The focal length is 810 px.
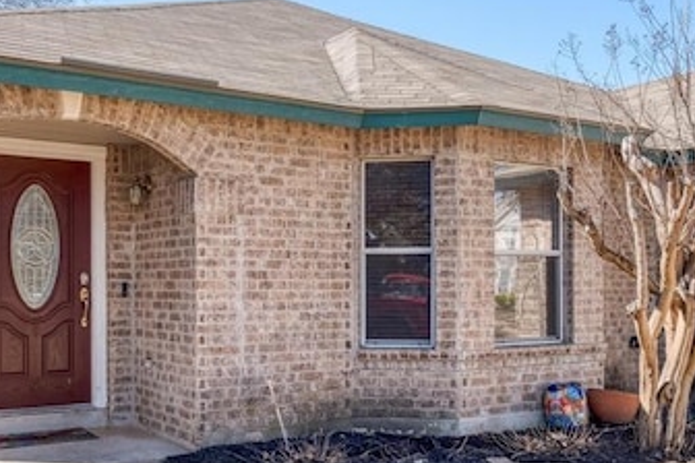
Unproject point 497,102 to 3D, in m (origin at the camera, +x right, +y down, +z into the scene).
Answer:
(1.33, -1.14, 7.31)

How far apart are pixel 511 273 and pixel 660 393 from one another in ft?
5.88

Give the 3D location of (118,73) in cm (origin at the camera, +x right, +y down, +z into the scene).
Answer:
(-161, -111, 571)

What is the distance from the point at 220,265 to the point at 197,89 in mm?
1403

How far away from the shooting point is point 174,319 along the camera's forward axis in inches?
264

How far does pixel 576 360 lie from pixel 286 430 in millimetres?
3031

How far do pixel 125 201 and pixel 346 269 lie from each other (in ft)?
7.03

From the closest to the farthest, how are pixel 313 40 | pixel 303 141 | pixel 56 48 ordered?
pixel 56 48 → pixel 303 141 → pixel 313 40

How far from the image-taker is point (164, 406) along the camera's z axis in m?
6.82

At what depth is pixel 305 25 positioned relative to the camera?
9.89 metres

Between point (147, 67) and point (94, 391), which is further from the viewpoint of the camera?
point (94, 391)

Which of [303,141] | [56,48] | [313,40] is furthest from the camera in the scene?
[313,40]

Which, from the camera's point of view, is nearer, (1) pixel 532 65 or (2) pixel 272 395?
(2) pixel 272 395

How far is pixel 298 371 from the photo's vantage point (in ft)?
22.7

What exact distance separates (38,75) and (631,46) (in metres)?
5.38

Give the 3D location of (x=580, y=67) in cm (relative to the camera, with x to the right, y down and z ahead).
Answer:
(225, -158, 802)

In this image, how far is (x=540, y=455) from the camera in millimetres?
6347

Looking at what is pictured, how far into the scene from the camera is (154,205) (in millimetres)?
7123

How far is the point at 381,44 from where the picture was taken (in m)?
8.99

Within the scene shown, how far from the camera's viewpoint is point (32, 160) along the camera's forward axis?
7.02m

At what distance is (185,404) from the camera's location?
6.50m

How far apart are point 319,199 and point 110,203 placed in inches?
76.0

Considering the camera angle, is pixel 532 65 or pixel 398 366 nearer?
pixel 398 366
